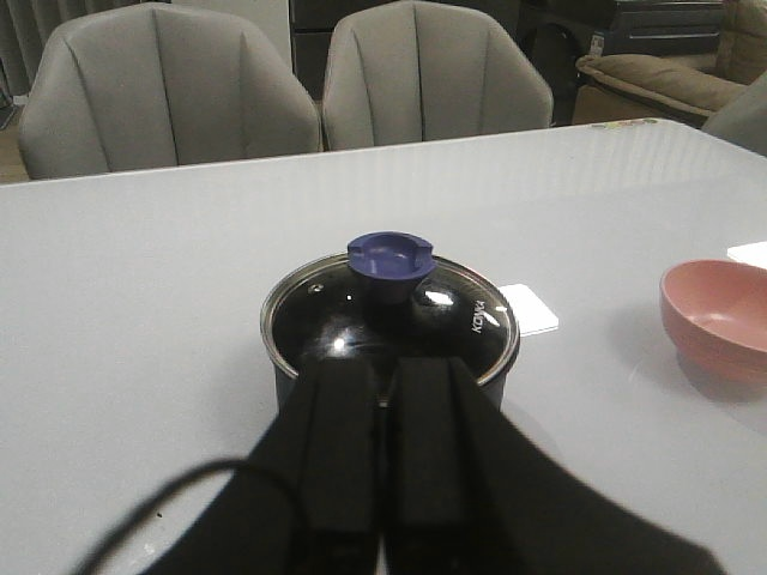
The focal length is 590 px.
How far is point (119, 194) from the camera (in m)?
0.760
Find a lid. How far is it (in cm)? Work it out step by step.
Location: (381, 302)
Edge pixels: (264, 306), (509, 309)
Span in pixels = √((509 - 264)² + (309 - 306)²) = 245 px
Actual span ≈ 17.0 cm
Distance = focal length × actual span / span in pixels = 590 × 17.0 / 245 = 40.9 cm
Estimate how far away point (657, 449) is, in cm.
41.9
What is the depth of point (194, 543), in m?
0.065
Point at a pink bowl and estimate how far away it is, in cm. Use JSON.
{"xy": [712, 298], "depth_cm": 52.5}
